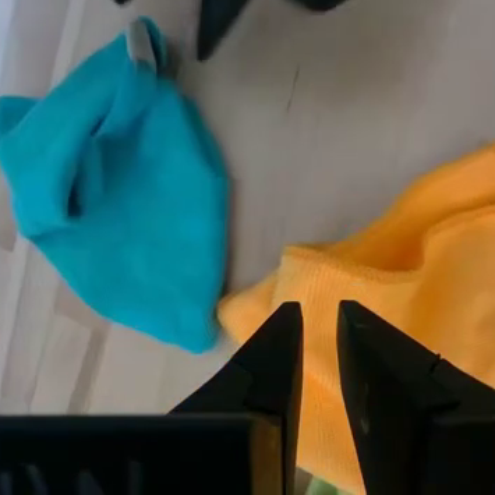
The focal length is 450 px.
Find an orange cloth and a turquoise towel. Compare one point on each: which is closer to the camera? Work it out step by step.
Orange cloth: at (494, 269), depth ~ 19.6 cm
Turquoise towel: at (106, 151), depth ~ 24.1 cm
Compare the depths: 19.6 < 24.1
Answer: orange cloth
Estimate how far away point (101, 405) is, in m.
0.29
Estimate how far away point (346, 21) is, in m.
0.24
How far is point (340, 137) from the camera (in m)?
0.24
